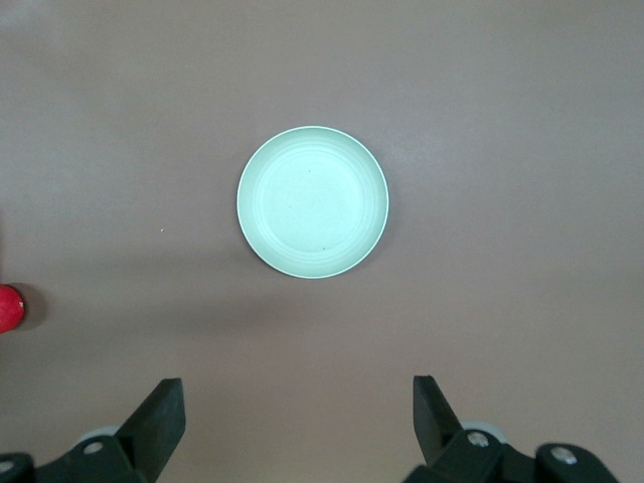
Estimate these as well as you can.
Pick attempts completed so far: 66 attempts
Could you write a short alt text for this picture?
A pale mint plate on a plain greyish-brown surface, with two black gripper fingers at the bottom and a red object at the left edge.
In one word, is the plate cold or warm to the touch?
Unknown
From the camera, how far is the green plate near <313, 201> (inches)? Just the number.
23.5
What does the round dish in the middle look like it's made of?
It looks like it's made of plastic, though it could be another smooth material.
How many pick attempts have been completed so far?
66 attempts
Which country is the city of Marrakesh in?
Morocco
